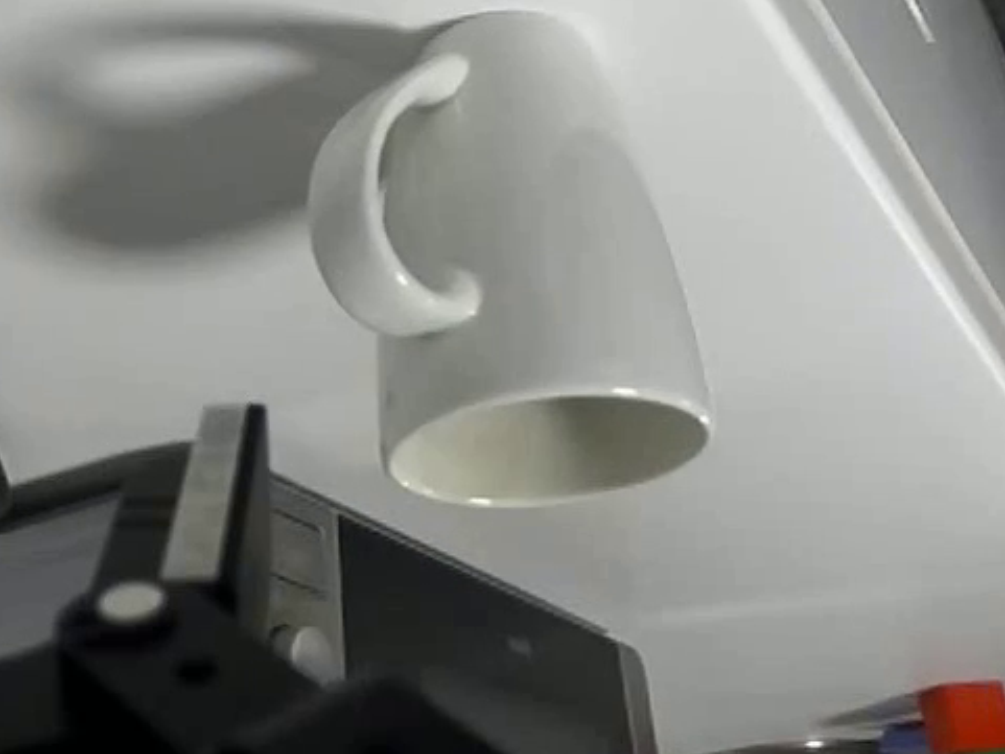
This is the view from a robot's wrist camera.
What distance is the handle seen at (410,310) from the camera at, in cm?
The handle seen at (410,310) sits about 27.5 cm away.
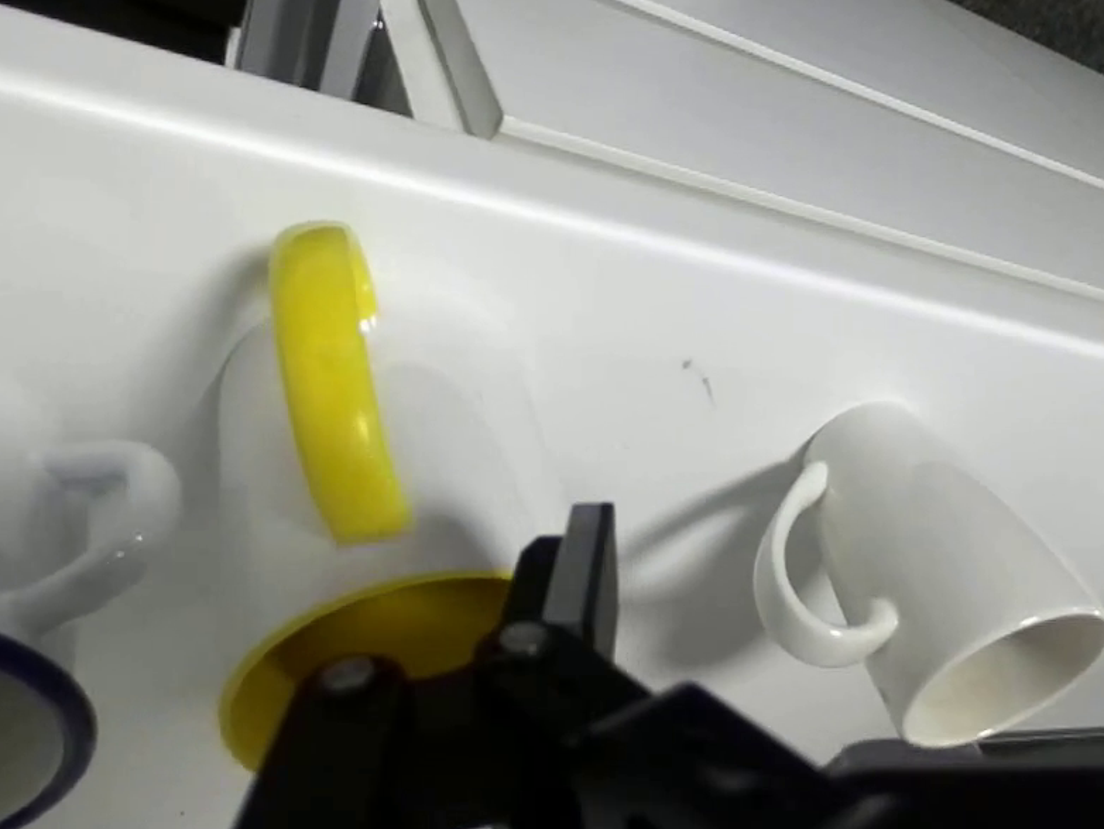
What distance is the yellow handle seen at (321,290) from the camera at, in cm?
The yellow handle seen at (321,290) sits about 18.1 cm away.
